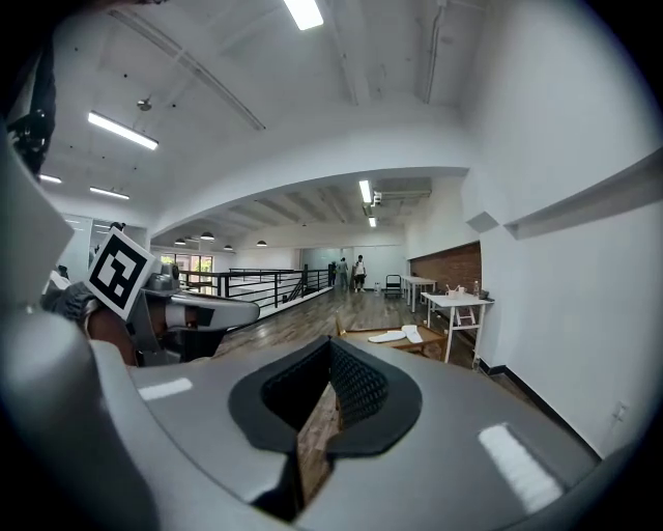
What is the depth value of pixel [438, 327]?
A) 4.82 metres
B) 2.38 metres
Answer: B
How far is pixel [300, 130] from me, looking through this camera?
A) 8.72 metres
B) 3.98 metres
C) 19.13 metres
D) 1.81 metres
Answer: D
Estimate the distance from the camera to pixel [431, 271].
A) 3.69 metres
B) 2.42 metres
Answer: A
Which one is closer up, pixel [246, 347] or pixel [227, 149]?
A) pixel [246, 347]
B) pixel [227, 149]
Answer: A
Depth of pixel [248, 236] from the viewer?
A) 2.71 metres
B) 10.16 metres
C) 5.25 metres
D) 19.65 metres
Answer: C
